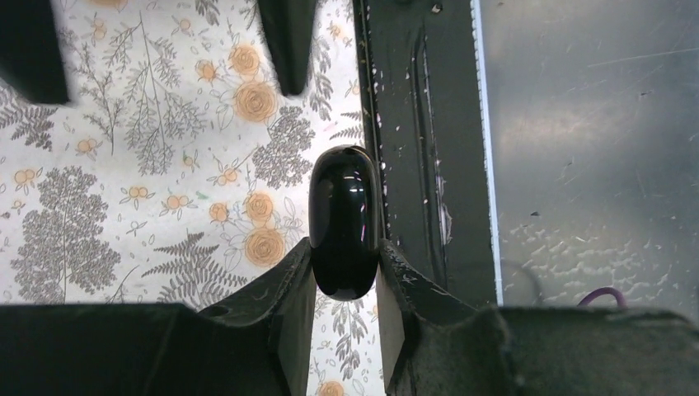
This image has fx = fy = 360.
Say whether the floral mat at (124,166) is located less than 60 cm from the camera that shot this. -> Yes
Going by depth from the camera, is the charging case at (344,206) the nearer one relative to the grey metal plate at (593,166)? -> Yes
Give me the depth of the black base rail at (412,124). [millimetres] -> 384 mm
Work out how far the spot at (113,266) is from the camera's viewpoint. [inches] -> 13.3 in
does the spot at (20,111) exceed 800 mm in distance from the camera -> No
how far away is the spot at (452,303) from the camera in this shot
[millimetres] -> 81 mm
